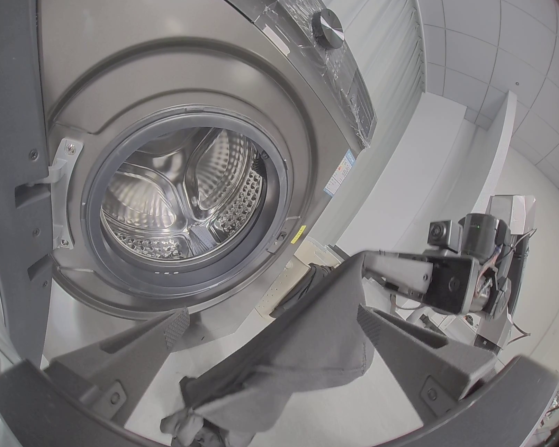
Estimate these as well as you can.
Operator: Identify the one closer to the camera: the spot at x=356, y=210 or the spot at x=186, y=220.
Robot: the spot at x=186, y=220
Operator: Quick one: depth of the spot at x=223, y=355? No need to be exact.
Robot: 0.50 metres
Operator: From the camera's point of view, is the spot at x=158, y=220 more than 0.75 metres away? (Y/N)
Robot: N
